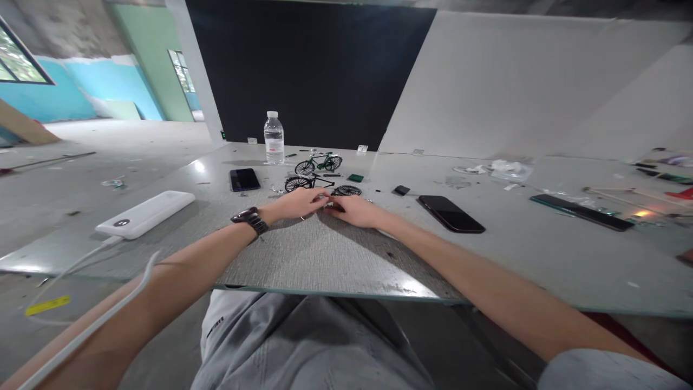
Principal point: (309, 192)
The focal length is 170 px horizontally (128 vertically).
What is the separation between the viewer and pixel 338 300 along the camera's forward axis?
323 millimetres

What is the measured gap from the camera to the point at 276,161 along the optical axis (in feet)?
2.049

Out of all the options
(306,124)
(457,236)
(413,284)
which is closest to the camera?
(413,284)

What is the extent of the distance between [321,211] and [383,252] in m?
0.159

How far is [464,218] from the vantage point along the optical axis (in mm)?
385

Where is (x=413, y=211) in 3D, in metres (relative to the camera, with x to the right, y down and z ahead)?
(0.255, 0.063, 0.411)

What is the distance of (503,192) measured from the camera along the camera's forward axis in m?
0.549

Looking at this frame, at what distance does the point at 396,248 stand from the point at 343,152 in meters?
0.680

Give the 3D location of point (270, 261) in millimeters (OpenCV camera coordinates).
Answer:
(-61, 146, 267)

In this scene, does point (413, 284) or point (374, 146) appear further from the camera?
point (374, 146)

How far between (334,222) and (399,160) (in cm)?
61.6

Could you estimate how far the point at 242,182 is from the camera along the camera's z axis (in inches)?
19.41

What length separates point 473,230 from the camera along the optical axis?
1.180 ft

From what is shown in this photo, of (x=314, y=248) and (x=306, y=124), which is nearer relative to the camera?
(x=314, y=248)

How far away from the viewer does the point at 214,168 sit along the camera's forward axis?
0.584 meters

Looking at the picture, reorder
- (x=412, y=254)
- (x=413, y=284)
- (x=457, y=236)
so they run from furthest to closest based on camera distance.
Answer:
(x=457, y=236) > (x=412, y=254) > (x=413, y=284)

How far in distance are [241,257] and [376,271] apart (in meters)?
0.217

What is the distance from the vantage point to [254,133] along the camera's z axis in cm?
86.8

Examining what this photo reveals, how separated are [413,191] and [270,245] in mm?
451

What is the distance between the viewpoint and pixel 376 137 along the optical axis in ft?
2.690

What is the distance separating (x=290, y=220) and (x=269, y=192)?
13.9 cm

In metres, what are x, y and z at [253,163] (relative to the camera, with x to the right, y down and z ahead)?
(-0.207, -0.140, 0.629)

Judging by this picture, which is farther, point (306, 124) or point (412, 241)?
point (306, 124)
